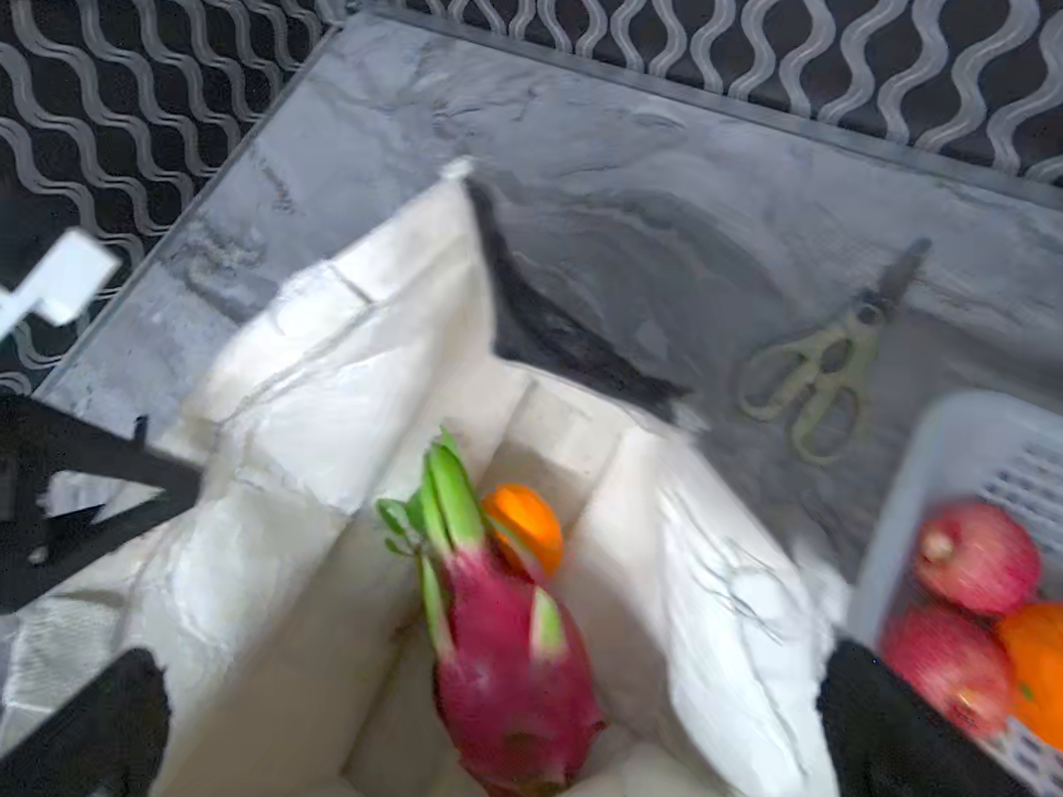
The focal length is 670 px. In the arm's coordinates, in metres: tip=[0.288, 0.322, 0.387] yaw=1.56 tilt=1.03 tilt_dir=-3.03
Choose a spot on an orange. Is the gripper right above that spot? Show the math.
Orange: at (526, 528)
Where the gripper would land: (603, 724)
Offset right in the picture ≈ -0.040 m
Offset up in the picture ≈ 0.101 m
Picture right, in the arm's axes = (cos(yaw), sin(yaw)) = (cos(1.56), sin(1.56)) = (0.011, 1.000)
Picture up, in the arm's axes = (-sin(yaw), cos(yaw)) = (-1.000, 0.011)
Move = offset right × picture right + offset up × picture up = -0.040 × (0.011, 1.000) + 0.101 × (-1.000, 0.011) = (-0.101, -0.039) m
Target = tip + move = (0.288, 0.322) + (-0.101, -0.039) = (0.187, 0.283) m
Distance to move = √((-0.101)² + (-0.039)²) = 0.108 m
Lined up (within 0.02 m)? 0.108 ≥ 0.02, so no
